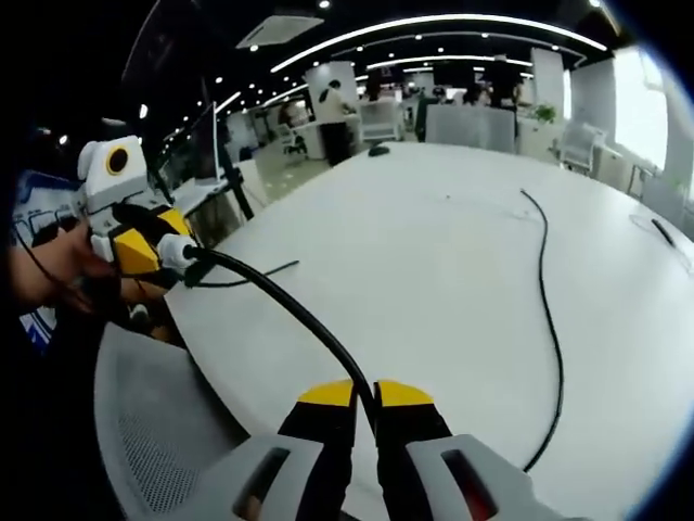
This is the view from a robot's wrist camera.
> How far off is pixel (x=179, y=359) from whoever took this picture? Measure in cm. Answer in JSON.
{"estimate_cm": 27.7}
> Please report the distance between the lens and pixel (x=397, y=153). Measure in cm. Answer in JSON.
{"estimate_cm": 89.1}
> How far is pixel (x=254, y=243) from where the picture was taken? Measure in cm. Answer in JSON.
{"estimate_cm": 52.0}
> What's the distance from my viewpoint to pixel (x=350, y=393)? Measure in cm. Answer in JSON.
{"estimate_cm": 8.7}
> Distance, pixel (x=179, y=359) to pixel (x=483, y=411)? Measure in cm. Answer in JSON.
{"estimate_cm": 43.9}
